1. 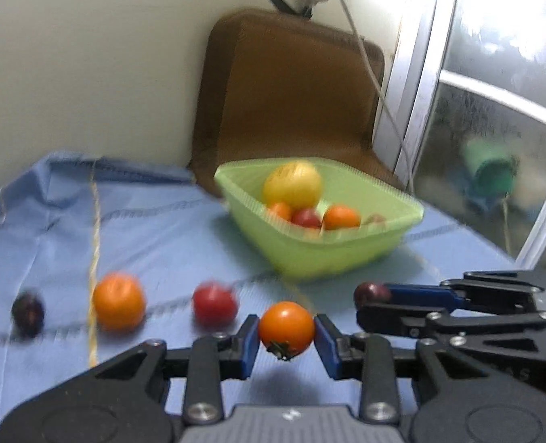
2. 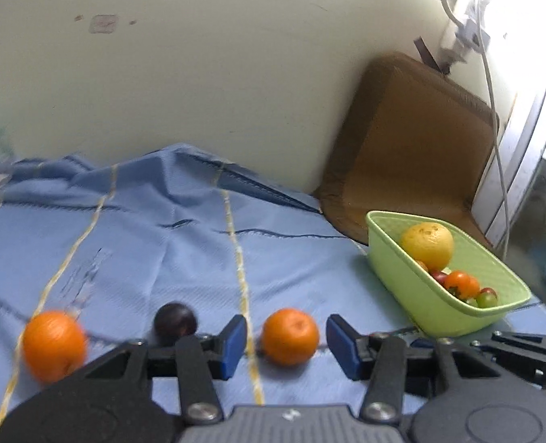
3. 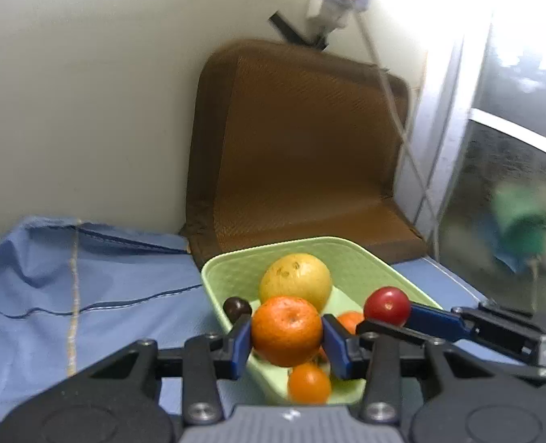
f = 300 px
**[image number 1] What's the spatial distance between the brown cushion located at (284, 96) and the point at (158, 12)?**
around 0.244 m

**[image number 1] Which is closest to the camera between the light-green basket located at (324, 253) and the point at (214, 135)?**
the light-green basket located at (324, 253)

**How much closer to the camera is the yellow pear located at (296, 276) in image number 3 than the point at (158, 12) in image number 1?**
0.076 m

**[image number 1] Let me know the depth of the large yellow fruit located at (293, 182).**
around 0.298 m

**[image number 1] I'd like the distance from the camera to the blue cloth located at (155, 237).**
around 0.280 m

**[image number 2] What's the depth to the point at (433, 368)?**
around 0.077 m

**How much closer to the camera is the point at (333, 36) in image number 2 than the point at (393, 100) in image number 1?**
0.232 m

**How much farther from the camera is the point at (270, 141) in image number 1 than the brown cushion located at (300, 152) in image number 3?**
0.079 m

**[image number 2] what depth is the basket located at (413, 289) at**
around 0.240 m

